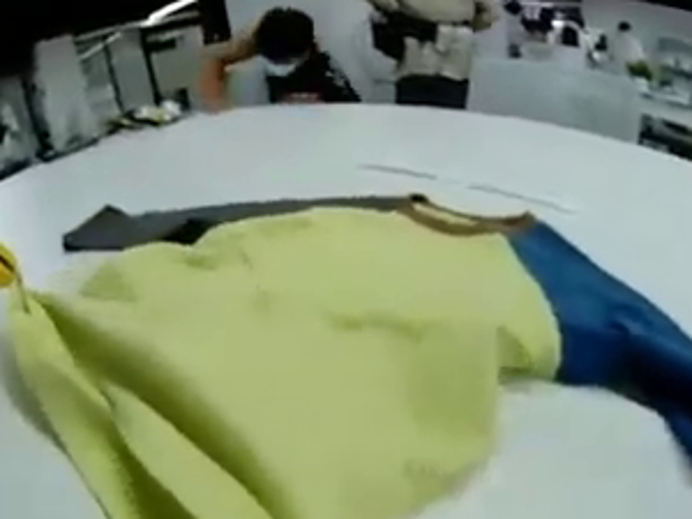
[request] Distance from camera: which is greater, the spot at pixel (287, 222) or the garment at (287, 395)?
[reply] spot at pixel (287, 222)
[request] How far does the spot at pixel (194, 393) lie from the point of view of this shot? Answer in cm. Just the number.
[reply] 19.6
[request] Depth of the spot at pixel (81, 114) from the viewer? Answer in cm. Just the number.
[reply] 471.9
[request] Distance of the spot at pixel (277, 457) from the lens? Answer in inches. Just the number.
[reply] 6.5
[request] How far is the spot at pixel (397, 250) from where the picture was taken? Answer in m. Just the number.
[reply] 0.378
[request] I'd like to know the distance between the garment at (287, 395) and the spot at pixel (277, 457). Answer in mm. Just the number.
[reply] 40
